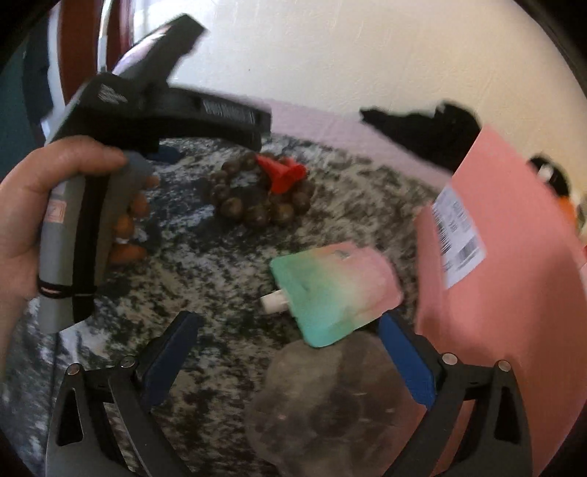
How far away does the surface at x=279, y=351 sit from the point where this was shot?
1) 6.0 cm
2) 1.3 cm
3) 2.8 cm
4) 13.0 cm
4) 13.0 cm
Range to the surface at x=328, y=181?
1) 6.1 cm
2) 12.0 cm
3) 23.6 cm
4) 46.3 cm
3) 23.6 cm
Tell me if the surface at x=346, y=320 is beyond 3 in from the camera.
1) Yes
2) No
1) Yes
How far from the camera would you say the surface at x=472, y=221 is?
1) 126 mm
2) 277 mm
1) 126 mm
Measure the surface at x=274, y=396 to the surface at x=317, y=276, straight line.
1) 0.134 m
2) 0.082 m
2) 0.082 m
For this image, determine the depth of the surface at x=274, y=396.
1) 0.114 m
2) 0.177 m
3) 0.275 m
1) 0.114 m
